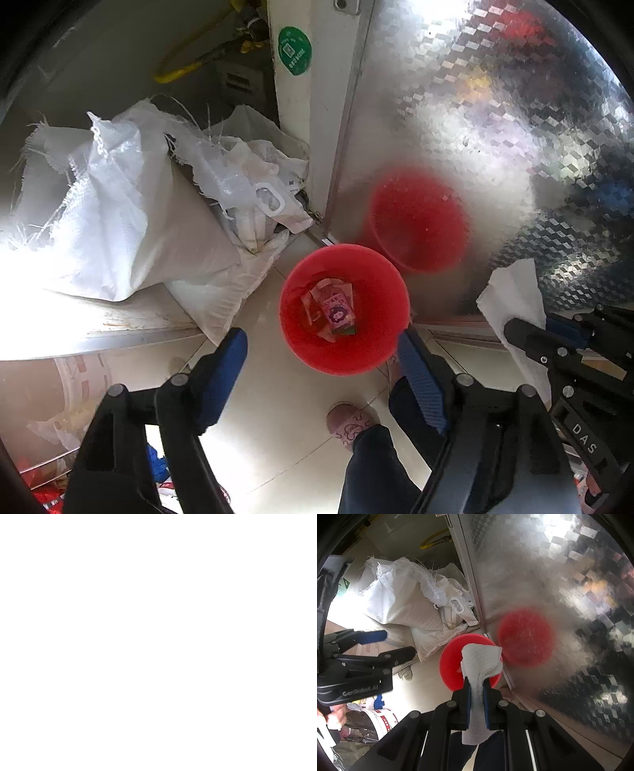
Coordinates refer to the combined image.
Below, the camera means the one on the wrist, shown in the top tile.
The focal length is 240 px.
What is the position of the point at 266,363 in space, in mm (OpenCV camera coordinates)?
(-134, 250, 571)

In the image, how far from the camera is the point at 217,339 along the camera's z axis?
0.462m

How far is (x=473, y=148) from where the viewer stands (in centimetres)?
13.2

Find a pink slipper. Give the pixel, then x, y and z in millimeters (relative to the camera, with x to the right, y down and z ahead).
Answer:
(350, 423), at (79, 399, 512)

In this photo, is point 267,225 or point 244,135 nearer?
point 244,135

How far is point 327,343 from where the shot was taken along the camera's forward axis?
0.544 meters

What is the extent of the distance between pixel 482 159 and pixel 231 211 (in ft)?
1.238

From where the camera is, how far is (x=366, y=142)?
214 millimetres

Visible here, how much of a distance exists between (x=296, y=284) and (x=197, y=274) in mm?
189

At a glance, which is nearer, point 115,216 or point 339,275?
point 115,216

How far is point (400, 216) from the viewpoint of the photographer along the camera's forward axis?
28.3 cm

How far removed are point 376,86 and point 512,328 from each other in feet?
0.629

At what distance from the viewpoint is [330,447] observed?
53.0 cm

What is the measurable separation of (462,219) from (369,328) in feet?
1.215

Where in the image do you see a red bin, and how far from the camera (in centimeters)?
(344, 308), 55.1 centimeters

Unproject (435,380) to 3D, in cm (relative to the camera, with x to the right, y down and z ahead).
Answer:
(4.0, 4.0, 7.0)

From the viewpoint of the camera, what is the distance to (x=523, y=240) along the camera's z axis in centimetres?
15.0

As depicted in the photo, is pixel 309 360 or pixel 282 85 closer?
pixel 282 85

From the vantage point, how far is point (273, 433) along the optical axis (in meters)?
0.533
